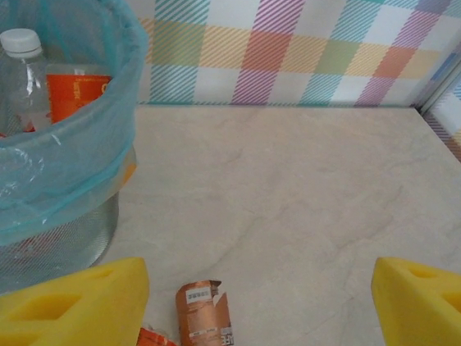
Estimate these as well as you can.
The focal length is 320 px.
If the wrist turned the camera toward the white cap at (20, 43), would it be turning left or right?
Left
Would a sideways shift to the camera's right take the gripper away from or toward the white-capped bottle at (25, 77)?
Away from
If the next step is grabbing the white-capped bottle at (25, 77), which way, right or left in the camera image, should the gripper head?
Left
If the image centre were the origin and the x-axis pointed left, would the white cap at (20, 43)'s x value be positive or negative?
Positive
